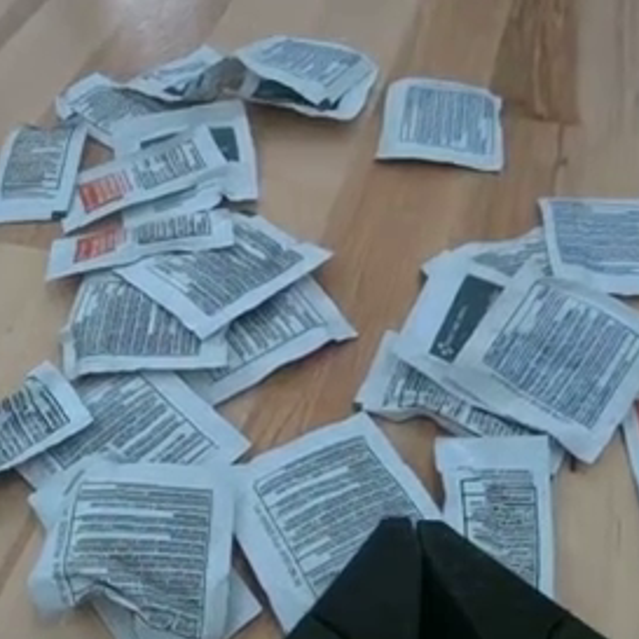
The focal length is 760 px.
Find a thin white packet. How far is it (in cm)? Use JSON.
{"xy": [443, 115], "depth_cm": 30.2}
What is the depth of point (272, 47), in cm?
32.1
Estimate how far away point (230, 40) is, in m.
0.344
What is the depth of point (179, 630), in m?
0.181
